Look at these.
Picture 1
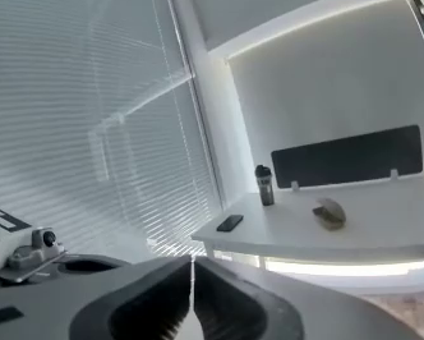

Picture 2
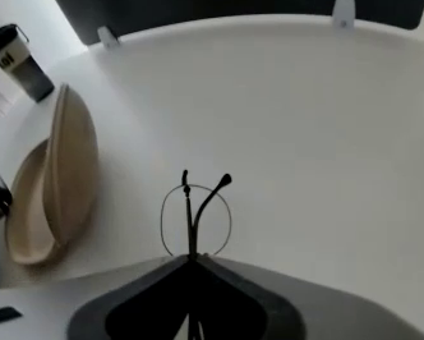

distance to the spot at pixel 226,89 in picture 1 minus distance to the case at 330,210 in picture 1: 66.8 centimetres
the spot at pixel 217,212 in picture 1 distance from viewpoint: 107.6 centimetres
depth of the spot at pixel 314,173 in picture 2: 14.9 centimetres
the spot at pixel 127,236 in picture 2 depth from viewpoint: 14.8 centimetres
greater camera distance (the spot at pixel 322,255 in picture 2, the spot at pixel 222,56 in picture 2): the spot at pixel 222,56 in picture 2
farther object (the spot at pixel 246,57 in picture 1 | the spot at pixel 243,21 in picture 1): the spot at pixel 246,57 in picture 1
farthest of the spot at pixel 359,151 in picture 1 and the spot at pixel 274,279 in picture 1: the spot at pixel 359,151 in picture 1
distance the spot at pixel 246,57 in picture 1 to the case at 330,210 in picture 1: 111.0 centimetres
